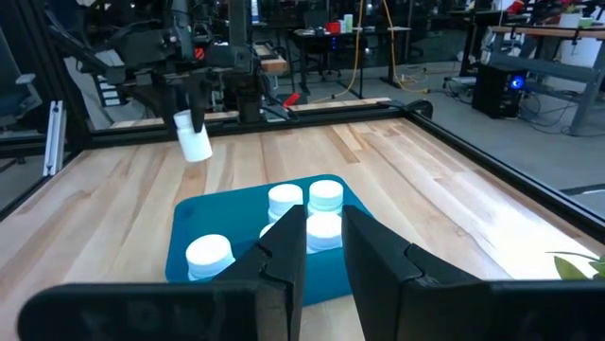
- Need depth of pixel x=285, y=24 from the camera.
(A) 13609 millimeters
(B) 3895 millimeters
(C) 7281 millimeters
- B
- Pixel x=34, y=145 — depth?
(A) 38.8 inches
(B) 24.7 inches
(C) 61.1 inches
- B
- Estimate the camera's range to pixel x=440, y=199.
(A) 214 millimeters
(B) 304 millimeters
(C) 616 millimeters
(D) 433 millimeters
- D
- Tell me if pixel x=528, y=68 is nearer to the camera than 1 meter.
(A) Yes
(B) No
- B
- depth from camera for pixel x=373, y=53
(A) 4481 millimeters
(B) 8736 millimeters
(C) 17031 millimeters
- A
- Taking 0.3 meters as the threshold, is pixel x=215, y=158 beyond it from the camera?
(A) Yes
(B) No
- A
